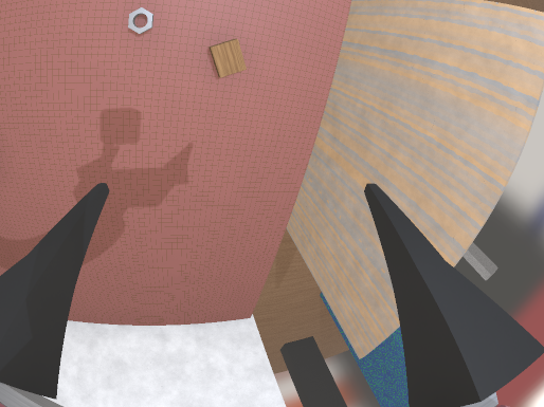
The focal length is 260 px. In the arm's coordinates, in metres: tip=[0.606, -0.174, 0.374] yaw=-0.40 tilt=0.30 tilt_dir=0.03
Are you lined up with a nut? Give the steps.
Nut: at (136, 15)
Spot straight below the gripper: (189, 70)
Offset right in the picture ≈ -0.068 m
Offset up in the picture ≈ 0.089 m
Picture right, in the arm's axes = (cos(yaw), sin(yaw)) = (cos(-0.40), sin(-0.40)) = (0.921, -0.389)
Picture up, in the arm's axes = (-sin(yaw), cos(yaw)) = (0.389, 0.921)
Move = offset right · picture right + offset up · picture up = -0.068 · (0.921, -0.389) + 0.089 · (0.389, 0.921) = (-0.028, 0.108) m
Goal = tip + move = (0.606, -0.174) + (-0.028, 0.108) = (0.578, -0.066) m
Length of the move = √((-0.028)² + 0.108²) = 0.112 m
Lined up (within 0.02 m)? 0.112 ≥ 0.02, so no
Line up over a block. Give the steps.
Block: at (228, 57)
Spot straight below the gripper: (189, 70)
Offset right in the picture ≈ 0.054 m
Offset up in the picture ≈ 0.017 m
Picture right, in the arm's axes = (cos(yaw), sin(yaw)) = (cos(-0.40), sin(-0.40)) = (0.921, -0.389)
Picture up, in the arm's axes = (-sin(yaw), cos(yaw)) = (0.389, 0.921)
Move = offset right · picture right + offset up · picture up = 0.054 · (0.921, -0.389) + 0.017 · (0.389, 0.921) = (0.056, -0.005) m
Goal = tip + move = (0.606, -0.174) + (0.056, -0.005) = (0.662, -0.179) m
Length of the move = √(0.056² + (-0.005)²) = 0.056 m
Already lined up (within 0.02 m)? 0.056 ≥ 0.02, so no
